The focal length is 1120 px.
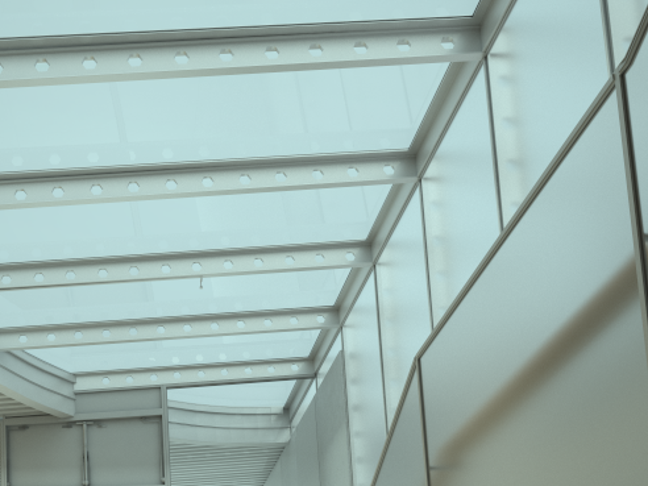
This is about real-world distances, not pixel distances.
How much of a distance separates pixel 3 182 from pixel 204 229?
6.80ft

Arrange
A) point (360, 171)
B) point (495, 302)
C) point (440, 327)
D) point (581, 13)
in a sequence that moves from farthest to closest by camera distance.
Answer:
point (360, 171) > point (581, 13) > point (440, 327) > point (495, 302)

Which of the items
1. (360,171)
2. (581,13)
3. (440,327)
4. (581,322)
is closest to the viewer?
(581,322)

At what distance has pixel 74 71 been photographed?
7778 millimetres

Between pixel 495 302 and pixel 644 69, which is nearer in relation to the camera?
pixel 644 69

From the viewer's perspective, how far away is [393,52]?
8237 mm

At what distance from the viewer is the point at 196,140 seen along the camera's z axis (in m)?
9.21

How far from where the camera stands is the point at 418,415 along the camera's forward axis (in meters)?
3.70

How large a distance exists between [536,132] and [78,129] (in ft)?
11.3

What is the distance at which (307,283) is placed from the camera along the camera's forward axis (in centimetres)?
1223

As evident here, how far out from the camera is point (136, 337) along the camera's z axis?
40.9 ft

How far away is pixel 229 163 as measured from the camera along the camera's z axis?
9.58m

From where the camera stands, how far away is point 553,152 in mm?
7008

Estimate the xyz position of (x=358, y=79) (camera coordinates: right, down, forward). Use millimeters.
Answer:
(234, -1108, 8802)

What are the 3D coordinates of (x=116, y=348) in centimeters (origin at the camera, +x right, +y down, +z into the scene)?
(-242, 118, 1324)

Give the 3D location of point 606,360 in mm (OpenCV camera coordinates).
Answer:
(569, 236, 2336)

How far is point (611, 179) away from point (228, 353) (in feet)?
38.6

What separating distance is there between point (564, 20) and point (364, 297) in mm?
5193

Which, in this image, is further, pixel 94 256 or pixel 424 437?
pixel 94 256

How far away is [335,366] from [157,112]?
16.6 feet

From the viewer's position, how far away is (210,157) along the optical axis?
947 centimetres

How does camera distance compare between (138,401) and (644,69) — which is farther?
(138,401)

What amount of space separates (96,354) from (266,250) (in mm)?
3222
